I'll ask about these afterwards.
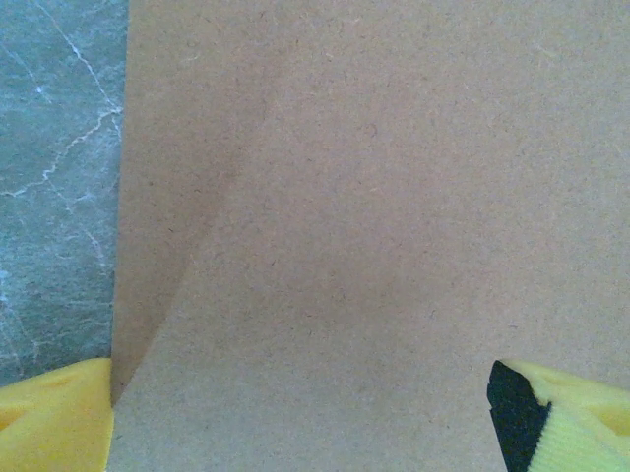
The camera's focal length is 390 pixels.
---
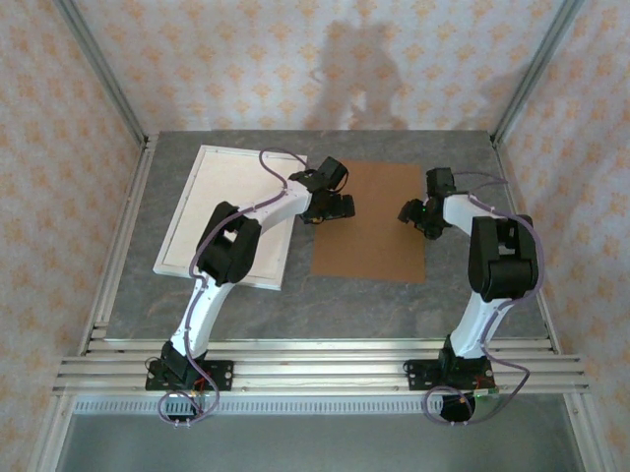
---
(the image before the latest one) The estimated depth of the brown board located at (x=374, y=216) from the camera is 10.9cm.
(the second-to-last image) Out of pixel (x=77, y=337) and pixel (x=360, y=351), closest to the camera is pixel (x=77, y=337).
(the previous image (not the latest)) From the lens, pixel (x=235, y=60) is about 9.3cm away.
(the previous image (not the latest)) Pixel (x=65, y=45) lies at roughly 8.4cm from the camera.
